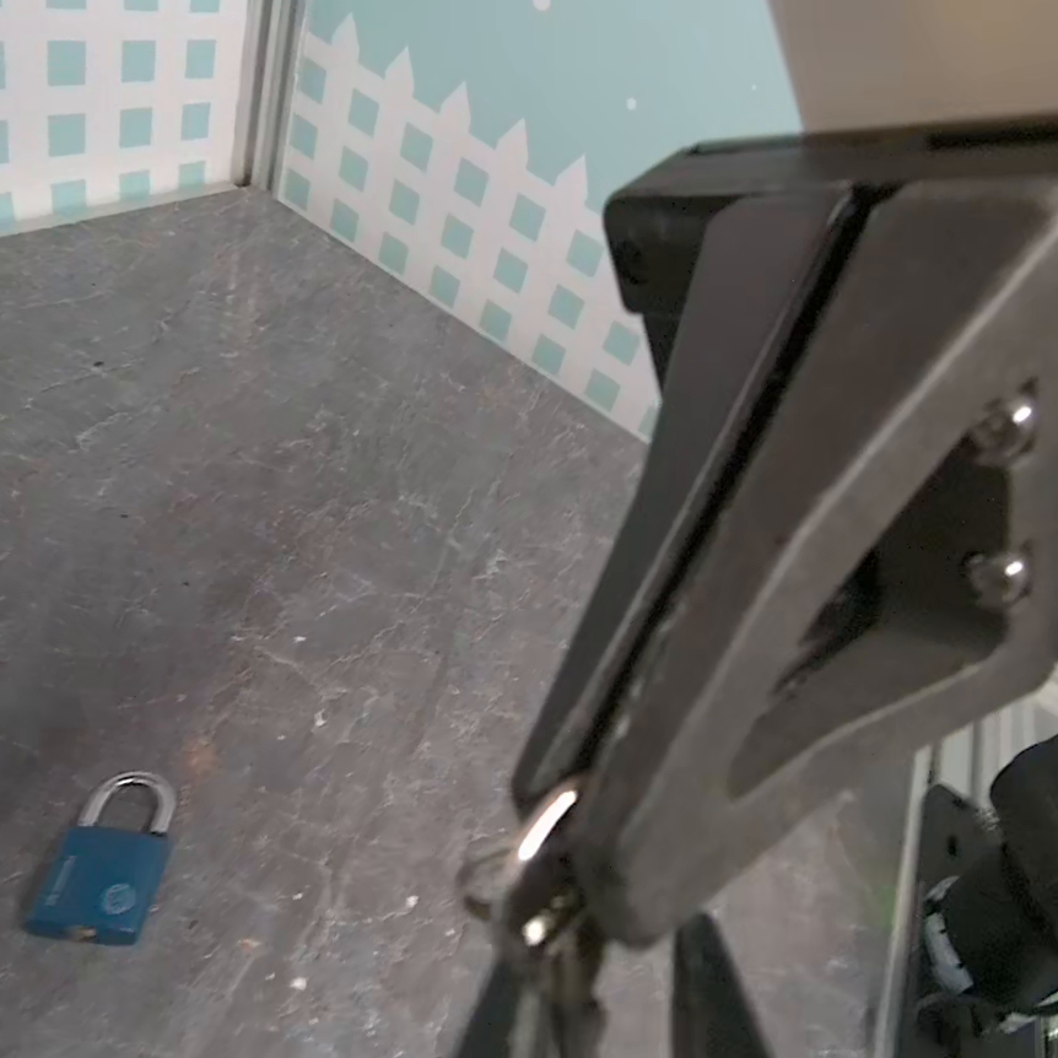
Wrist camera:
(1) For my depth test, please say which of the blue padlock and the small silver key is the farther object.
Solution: the blue padlock
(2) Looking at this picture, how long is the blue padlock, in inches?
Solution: 2.6 in
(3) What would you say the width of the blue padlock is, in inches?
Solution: 1.5 in
